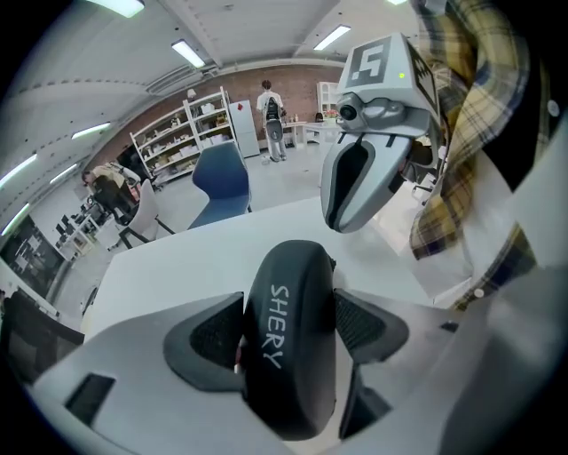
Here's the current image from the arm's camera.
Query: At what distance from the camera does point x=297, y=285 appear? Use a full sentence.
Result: Looking through the camera, point x=297, y=285 is about 10 centimetres away.
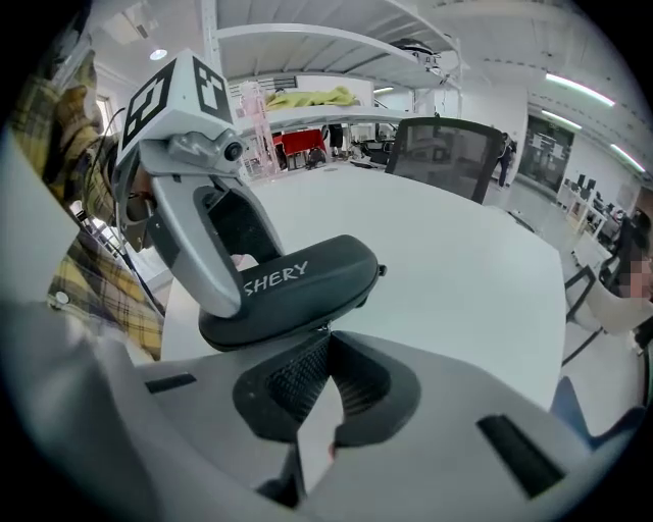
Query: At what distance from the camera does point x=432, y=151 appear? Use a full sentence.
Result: Looking through the camera, point x=432, y=151 is about 54 centimetres away.
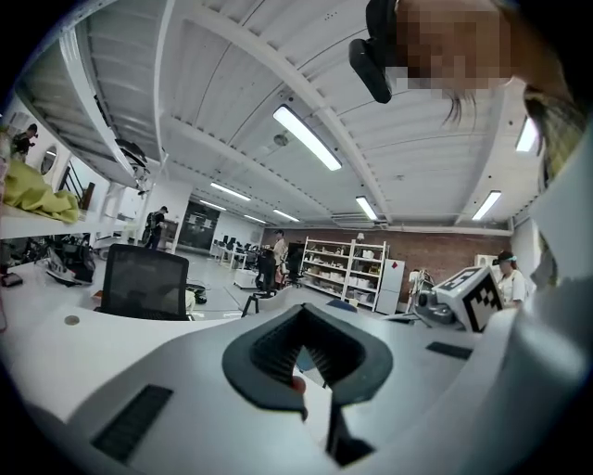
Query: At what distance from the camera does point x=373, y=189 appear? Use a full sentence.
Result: Looking through the camera, point x=373, y=189 is about 265 centimetres away.
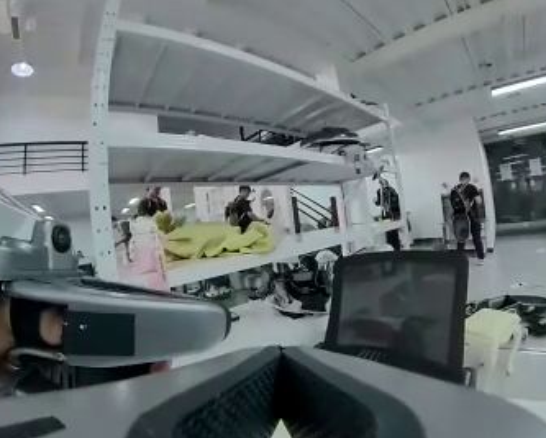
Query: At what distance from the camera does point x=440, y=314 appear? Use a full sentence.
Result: Looking through the camera, point x=440, y=314 is about 63 centimetres away.
